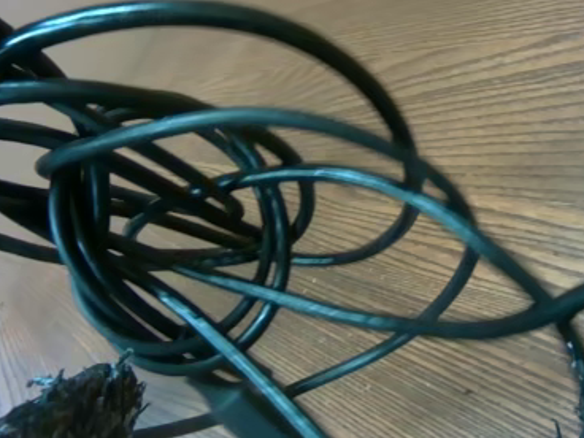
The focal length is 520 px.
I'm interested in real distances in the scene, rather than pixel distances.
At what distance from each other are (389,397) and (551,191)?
15.0 centimetres

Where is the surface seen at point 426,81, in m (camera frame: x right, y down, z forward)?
(0.105, -0.107, 0.388)

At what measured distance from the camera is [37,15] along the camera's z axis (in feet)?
2.97

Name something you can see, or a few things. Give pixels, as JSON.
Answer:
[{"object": "small plug", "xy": [265, 416]}]

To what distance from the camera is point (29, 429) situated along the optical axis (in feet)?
0.24

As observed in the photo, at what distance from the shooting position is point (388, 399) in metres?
0.30

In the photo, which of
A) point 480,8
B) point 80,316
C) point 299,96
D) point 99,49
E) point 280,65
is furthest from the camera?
point 99,49

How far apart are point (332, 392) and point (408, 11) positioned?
1.074ft

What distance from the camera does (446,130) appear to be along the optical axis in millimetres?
349

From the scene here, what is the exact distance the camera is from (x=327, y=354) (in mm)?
345

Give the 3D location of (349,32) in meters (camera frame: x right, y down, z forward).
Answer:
(0.058, -0.185, 0.502)

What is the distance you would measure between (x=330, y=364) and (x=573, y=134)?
8.20 inches

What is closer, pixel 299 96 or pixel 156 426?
pixel 156 426

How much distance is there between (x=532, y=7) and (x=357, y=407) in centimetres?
29.4

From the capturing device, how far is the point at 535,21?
0.33m

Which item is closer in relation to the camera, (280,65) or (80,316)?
(280,65)

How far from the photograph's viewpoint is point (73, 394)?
0.08m

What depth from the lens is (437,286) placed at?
302 millimetres
